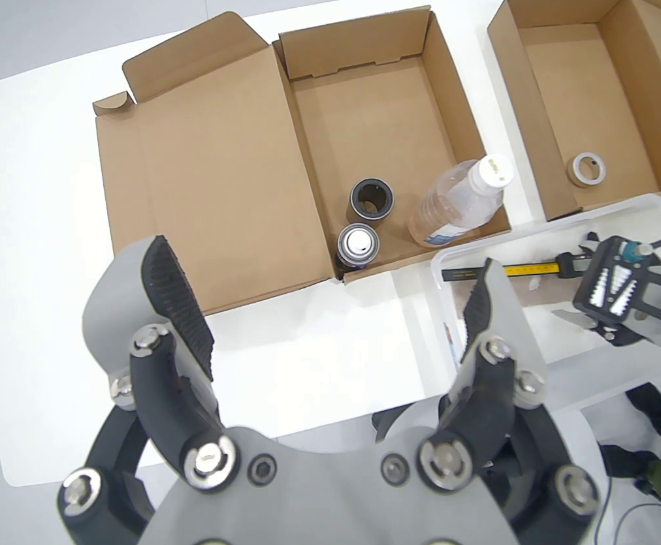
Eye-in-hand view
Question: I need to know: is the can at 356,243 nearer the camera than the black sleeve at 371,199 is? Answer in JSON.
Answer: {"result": true}

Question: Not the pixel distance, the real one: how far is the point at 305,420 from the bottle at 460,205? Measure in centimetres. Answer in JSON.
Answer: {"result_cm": 31.8}

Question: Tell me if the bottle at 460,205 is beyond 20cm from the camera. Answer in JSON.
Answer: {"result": true}

